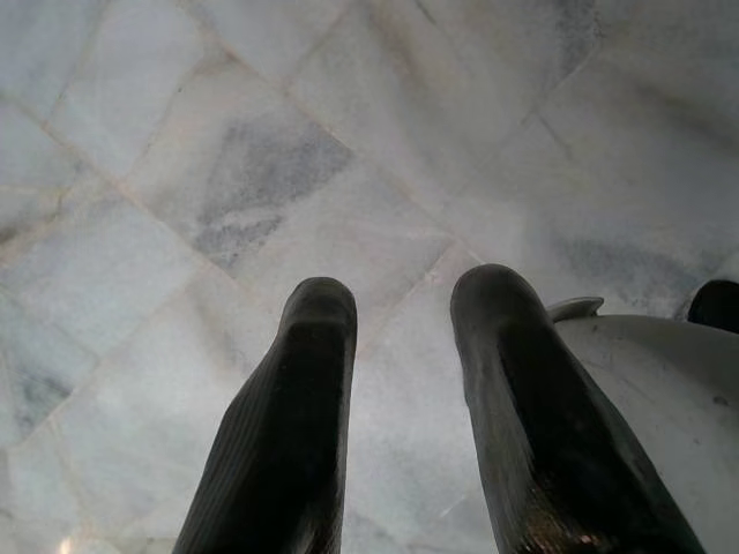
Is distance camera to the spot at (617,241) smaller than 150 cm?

Yes

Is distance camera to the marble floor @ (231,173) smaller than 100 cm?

Yes

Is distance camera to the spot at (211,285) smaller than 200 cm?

Yes

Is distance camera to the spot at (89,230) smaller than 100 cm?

Yes

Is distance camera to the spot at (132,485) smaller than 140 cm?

Yes

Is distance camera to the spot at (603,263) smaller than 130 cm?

Yes

